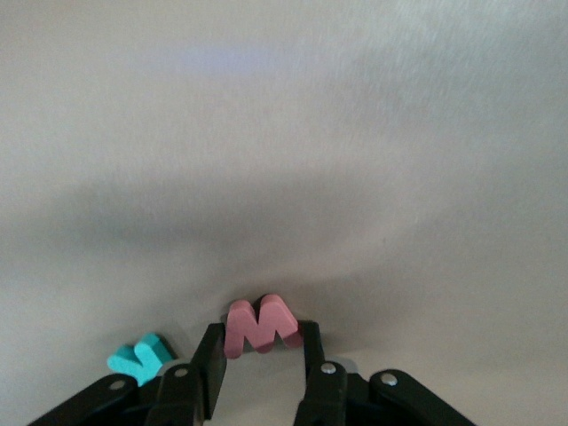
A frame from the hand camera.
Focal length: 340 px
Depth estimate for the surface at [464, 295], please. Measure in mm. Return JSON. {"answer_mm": 149}
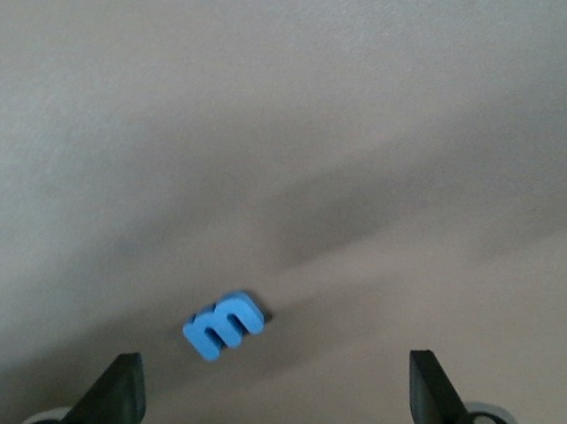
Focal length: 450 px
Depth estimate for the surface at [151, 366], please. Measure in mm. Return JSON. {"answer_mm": 244}
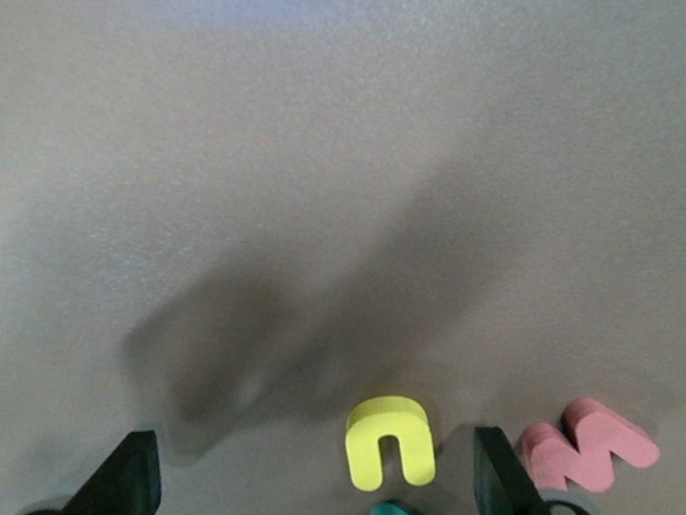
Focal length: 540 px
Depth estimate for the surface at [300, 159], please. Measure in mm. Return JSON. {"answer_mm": 131}
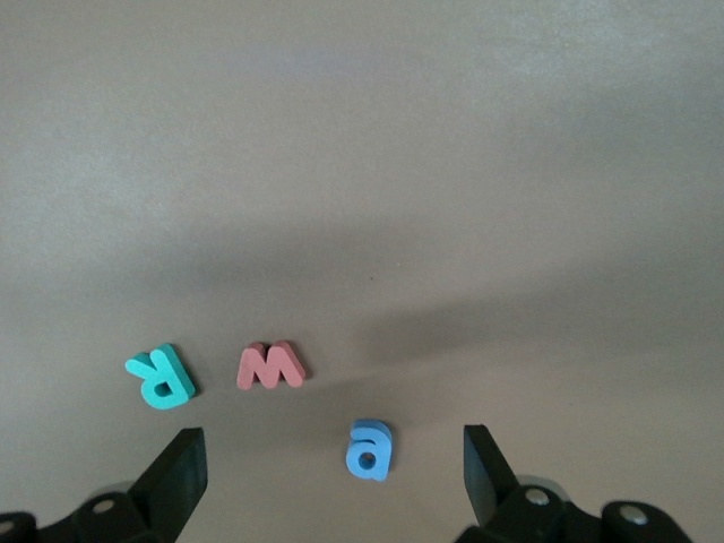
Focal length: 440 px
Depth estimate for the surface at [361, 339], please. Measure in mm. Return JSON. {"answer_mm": 229}
